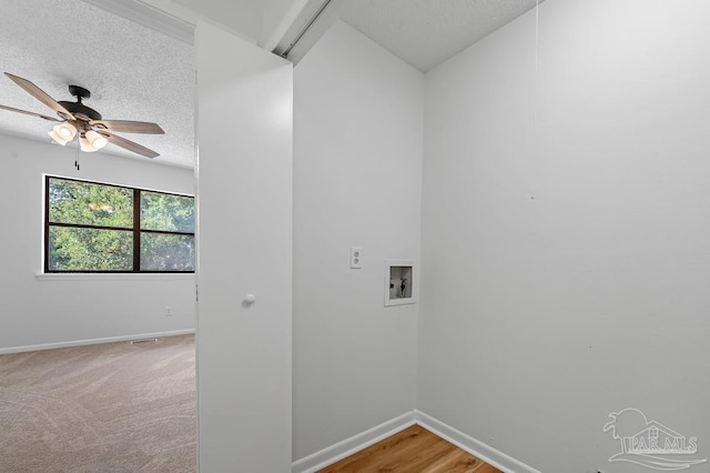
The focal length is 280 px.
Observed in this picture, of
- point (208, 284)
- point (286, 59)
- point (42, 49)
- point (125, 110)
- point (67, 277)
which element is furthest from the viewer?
point (67, 277)

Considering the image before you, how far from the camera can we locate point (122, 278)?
13.5 feet

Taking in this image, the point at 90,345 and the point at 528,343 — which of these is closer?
the point at 528,343

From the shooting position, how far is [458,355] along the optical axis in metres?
1.82

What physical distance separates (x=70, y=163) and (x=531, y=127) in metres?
5.33

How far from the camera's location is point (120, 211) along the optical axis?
419 cm

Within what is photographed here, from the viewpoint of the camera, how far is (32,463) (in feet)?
5.36

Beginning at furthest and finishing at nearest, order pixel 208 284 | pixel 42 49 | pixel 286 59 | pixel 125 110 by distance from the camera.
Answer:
pixel 125 110 → pixel 42 49 → pixel 286 59 → pixel 208 284

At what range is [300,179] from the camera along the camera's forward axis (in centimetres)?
153

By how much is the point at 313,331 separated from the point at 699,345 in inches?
63.9

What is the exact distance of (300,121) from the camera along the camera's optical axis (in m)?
1.53

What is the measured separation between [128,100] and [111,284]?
2.73m

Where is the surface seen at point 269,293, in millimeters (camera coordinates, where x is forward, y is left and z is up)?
(1249, 382, -254)

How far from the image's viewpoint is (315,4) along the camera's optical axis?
102 cm

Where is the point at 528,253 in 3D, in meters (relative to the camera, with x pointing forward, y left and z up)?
(1.54, -0.95, -0.09)

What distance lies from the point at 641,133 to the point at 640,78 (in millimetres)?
244

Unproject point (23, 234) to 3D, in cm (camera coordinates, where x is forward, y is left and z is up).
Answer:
(352, 414, 2)

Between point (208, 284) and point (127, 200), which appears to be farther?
point (127, 200)

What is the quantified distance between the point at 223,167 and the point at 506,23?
71.3 inches

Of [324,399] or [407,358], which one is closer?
[324,399]

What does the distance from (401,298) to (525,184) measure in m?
1.05

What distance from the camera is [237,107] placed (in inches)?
47.1

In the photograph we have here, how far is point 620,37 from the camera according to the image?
1.27 m
